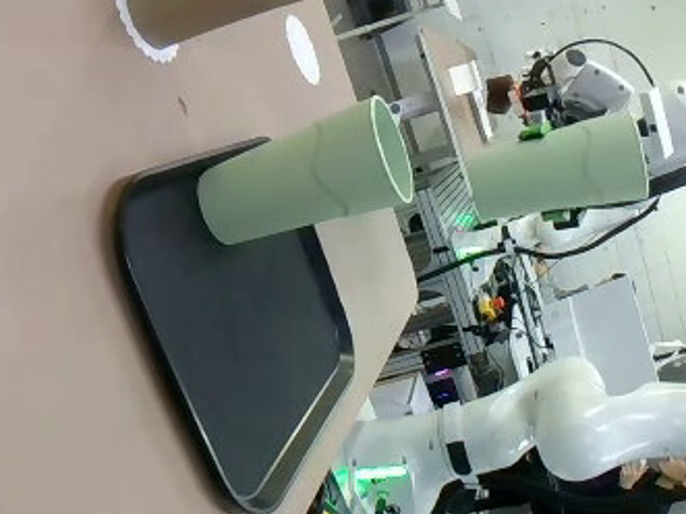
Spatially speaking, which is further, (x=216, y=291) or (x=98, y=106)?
(x=216, y=291)

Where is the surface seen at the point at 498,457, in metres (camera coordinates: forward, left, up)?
(1.022, -0.217, -0.283)

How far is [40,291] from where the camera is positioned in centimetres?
40.5

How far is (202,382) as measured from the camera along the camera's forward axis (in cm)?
52.8

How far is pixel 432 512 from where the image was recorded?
1.191m

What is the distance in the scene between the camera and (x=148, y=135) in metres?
0.558

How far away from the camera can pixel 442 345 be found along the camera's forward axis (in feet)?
9.374

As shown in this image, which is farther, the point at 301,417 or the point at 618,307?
the point at 618,307

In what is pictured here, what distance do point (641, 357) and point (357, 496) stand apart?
1736 millimetres

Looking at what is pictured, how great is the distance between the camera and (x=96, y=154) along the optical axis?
19.22 inches

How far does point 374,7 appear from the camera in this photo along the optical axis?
4.691 m

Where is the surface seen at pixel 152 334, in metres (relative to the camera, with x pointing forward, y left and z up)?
(0.476, 0.124, -0.048)

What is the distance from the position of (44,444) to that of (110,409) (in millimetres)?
65

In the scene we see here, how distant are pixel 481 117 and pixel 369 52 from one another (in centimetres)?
210.1

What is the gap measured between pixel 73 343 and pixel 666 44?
5.457 m

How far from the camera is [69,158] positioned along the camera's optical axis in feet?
1.505

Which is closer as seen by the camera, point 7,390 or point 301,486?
point 7,390
